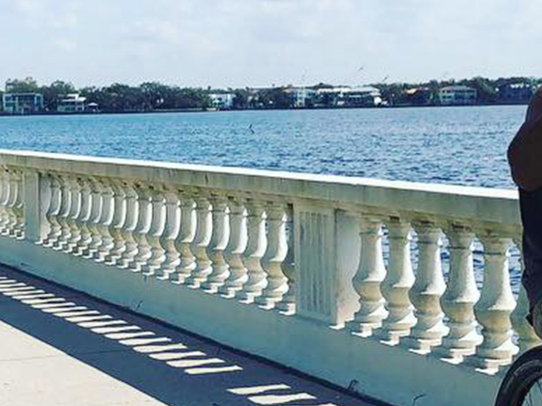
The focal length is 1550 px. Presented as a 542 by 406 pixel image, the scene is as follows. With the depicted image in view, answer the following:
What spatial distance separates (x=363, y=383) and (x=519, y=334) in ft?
3.89

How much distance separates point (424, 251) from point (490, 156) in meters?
66.1

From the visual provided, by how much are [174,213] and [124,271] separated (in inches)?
27.9

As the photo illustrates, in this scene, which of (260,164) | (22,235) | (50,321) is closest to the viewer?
(50,321)

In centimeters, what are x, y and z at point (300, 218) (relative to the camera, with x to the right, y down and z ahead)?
(15, 8, 787)

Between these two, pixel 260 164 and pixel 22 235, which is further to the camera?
pixel 260 164

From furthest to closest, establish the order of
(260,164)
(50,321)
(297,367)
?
(260,164) > (50,321) > (297,367)

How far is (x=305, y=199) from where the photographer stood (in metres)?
7.74

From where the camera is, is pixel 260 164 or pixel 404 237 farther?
pixel 260 164

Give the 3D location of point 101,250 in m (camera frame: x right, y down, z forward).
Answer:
(-1.19, 0.33, 10.83)

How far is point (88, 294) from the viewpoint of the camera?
10837mm

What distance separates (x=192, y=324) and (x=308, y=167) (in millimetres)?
59127

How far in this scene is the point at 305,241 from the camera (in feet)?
25.7

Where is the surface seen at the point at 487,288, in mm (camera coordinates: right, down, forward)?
(886, 351, 6421)

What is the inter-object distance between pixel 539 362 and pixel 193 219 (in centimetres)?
495

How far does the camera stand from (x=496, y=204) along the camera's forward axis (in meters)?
6.10

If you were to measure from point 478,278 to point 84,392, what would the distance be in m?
11.3

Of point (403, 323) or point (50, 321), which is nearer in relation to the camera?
point (403, 323)

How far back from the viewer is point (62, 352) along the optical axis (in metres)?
8.50

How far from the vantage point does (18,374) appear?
7.85 m

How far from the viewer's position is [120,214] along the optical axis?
10.6 m

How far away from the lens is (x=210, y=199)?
9.10 metres

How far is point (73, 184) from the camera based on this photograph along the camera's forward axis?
11.7 metres
